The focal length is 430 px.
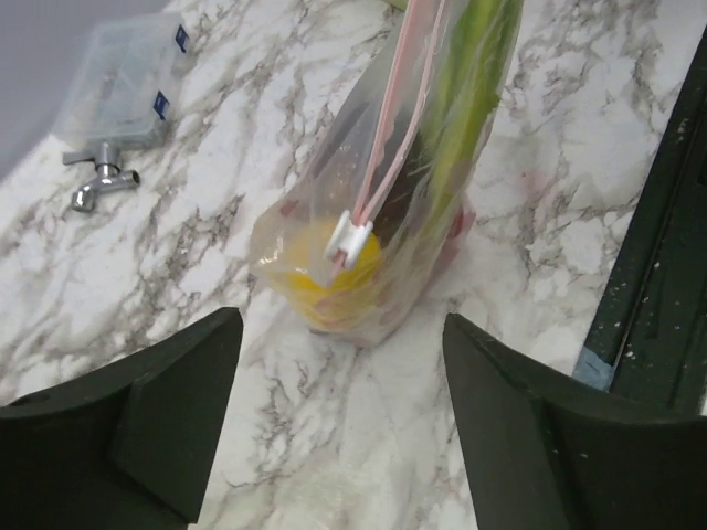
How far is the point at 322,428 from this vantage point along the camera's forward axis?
1.229ft

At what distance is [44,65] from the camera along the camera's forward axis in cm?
57.0

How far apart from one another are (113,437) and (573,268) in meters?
0.402

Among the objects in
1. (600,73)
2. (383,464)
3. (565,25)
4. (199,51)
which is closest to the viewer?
(383,464)

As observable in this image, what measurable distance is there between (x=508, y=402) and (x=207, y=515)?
0.366m

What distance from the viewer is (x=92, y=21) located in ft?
1.969

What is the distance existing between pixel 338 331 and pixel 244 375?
144mm

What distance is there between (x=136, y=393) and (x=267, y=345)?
1.120 feet

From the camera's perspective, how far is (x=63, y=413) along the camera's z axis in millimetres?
61

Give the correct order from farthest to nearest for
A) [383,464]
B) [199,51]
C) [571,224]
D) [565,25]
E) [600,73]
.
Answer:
[199,51]
[565,25]
[600,73]
[571,224]
[383,464]

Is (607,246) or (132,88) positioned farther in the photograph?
(132,88)

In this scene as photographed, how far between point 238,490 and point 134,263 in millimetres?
271

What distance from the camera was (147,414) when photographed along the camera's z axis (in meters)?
0.083

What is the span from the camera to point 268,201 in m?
0.482

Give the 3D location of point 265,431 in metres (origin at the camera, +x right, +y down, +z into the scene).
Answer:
(-0.081, 0.143, 0.382)

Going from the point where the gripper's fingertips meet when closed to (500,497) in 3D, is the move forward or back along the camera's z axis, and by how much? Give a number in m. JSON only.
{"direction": "back", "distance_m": 0.060}

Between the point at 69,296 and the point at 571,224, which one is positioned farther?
the point at 69,296

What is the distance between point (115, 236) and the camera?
50.1 centimetres

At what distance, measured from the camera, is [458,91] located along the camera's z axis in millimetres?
238

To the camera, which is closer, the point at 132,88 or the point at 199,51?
the point at 132,88

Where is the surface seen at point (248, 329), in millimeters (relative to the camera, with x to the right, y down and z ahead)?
(-106, 58, 424)

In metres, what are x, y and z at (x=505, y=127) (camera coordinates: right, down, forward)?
(0.161, -0.155, 0.467)

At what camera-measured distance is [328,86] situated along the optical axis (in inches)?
21.15

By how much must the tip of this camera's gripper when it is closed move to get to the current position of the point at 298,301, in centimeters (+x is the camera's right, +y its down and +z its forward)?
(-2.9, 0.1, 11.6)

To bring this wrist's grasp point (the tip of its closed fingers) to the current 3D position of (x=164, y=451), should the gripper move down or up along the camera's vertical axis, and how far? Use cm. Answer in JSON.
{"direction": "down", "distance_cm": 2.0}

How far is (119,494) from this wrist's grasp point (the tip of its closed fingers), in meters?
0.085

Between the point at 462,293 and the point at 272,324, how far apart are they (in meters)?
0.184
